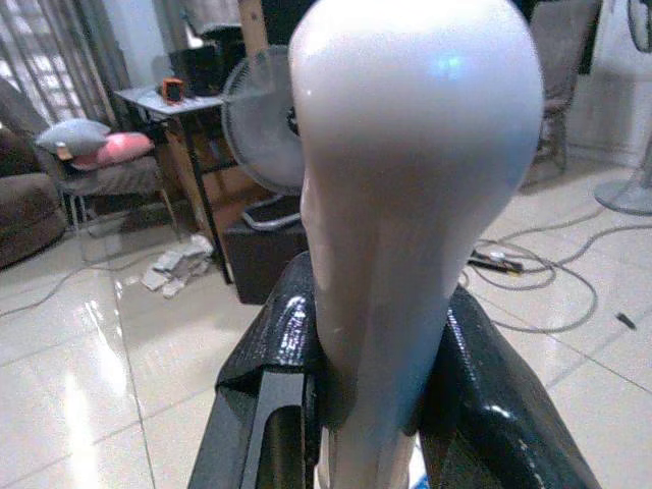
Q: What depth does the camera see the surface at [339, 455] at in mm? A rough figure will do. Number only.
A: 82
Q: Please tell me the depth of the surface at [497, 335] as seen from the camera. Answer in mm. A rough figure will do. Number only.
A: 65
Q: Is the surface at [227, 379] nearer to the camera than the surface at [630, 351], or the other way round?
A: surface at [227, 379]
Q: How far away from the viewer does the surface at [419, 427] sit in mm? A rough figure will do. Number only.
A: 73
